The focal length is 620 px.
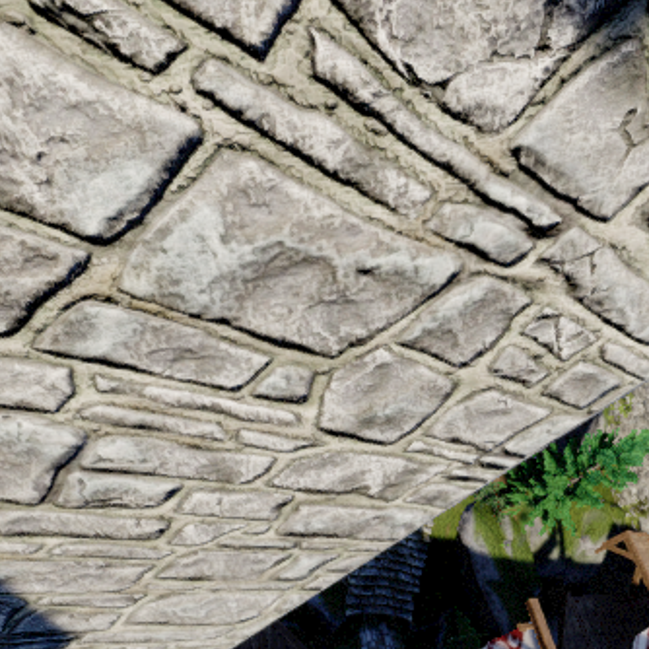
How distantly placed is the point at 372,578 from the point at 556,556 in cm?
1104

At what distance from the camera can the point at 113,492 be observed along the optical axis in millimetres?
2606

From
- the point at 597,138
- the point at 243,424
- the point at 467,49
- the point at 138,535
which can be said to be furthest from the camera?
the point at 138,535

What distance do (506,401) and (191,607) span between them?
244cm

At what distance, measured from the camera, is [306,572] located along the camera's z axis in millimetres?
3827

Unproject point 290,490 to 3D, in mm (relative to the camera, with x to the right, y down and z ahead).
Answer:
(-140, 778, 2912)

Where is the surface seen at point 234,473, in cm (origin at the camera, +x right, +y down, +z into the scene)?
(-36, 63, 268)

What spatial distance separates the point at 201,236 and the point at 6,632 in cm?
298

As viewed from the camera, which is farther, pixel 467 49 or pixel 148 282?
pixel 148 282

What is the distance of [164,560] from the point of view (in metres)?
3.24

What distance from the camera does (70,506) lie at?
2.62 meters

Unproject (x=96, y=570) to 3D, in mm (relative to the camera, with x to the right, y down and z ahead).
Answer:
(-1081, 1201, 3155)

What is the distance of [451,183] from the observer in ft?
5.48

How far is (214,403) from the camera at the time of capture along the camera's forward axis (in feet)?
7.41

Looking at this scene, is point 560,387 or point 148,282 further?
point 560,387

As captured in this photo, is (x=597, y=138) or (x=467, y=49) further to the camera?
(x=597, y=138)

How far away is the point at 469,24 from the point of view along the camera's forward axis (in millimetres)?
1341

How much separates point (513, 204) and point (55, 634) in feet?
11.6

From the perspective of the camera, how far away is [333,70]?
138 cm

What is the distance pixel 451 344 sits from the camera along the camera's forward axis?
2251 mm

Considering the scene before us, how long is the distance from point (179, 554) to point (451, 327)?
6.39 ft

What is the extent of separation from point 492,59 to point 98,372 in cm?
144

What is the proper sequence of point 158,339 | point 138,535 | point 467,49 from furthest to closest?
point 138,535 > point 158,339 > point 467,49
